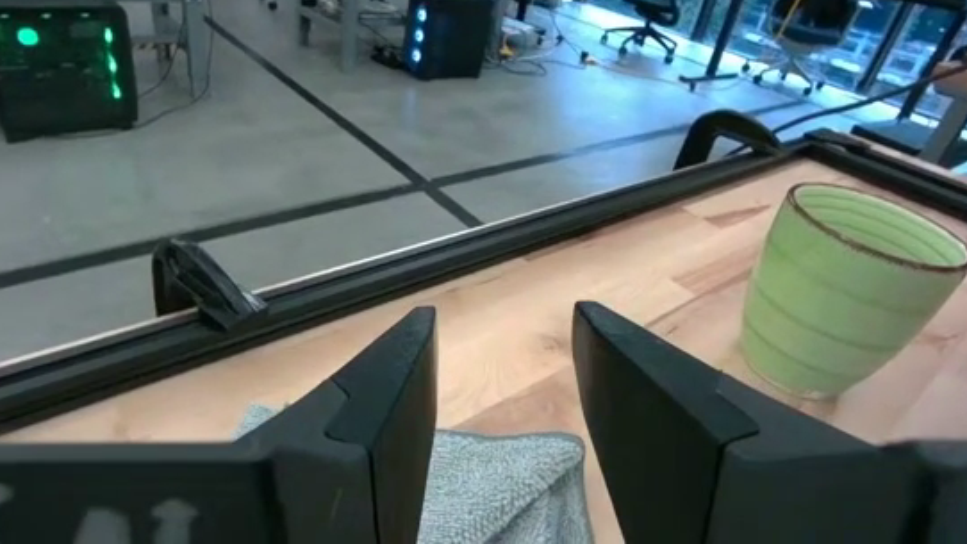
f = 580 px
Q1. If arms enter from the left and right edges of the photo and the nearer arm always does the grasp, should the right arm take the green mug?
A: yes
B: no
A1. A

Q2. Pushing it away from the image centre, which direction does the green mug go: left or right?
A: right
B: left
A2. A

